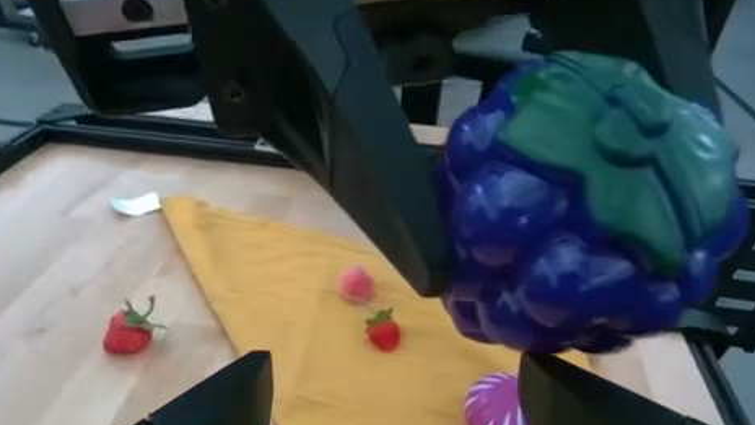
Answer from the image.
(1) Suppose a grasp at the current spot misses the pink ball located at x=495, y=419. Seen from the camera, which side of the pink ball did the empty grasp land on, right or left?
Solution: left
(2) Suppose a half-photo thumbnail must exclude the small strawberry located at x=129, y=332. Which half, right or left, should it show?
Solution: right
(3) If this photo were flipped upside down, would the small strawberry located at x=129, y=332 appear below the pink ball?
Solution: yes
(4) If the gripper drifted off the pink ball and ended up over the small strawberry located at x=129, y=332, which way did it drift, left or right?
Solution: left
